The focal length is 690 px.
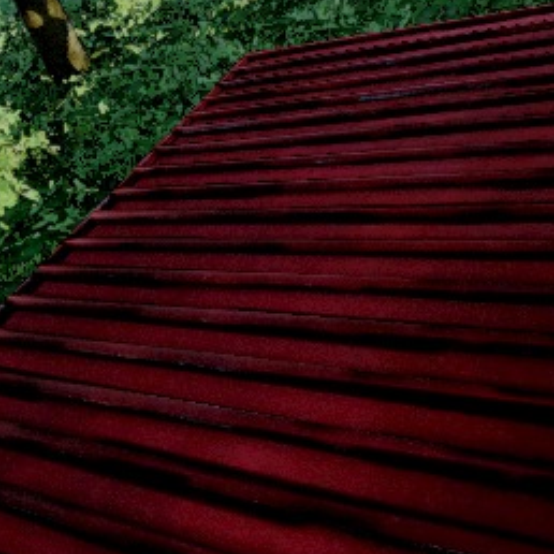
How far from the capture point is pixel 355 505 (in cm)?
151

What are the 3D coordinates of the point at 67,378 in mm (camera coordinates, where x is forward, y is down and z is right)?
(2251, 319, -669)

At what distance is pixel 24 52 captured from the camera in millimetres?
14708

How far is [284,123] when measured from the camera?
3.12m

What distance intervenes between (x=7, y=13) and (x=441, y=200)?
1799 cm

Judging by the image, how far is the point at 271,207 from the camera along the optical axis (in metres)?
2.61

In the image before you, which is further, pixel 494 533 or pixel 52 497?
pixel 52 497

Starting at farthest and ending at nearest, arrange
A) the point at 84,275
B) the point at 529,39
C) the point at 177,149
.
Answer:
the point at 177,149, the point at 529,39, the point at 84,275

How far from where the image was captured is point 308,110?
10.4 ft

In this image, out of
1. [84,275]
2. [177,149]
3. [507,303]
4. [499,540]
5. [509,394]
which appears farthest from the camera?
[177,149]

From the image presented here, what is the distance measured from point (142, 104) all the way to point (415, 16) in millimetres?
4912

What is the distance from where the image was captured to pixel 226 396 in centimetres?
193

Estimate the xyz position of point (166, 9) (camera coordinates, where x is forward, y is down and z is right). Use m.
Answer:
(14.49, -5.79, -2.36)

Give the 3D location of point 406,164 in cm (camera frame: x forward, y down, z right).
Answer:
(250, -42, 48)

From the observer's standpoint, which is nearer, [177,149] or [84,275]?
[84,275]

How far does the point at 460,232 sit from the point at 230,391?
2.77 ft

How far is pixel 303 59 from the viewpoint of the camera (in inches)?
142

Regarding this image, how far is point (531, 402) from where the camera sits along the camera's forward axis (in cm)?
154

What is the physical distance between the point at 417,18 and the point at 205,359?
10872 mm

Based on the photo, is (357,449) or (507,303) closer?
(357,449)

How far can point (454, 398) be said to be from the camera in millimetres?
1625

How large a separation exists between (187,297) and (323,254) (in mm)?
486

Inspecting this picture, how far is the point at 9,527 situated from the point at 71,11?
1625 cm
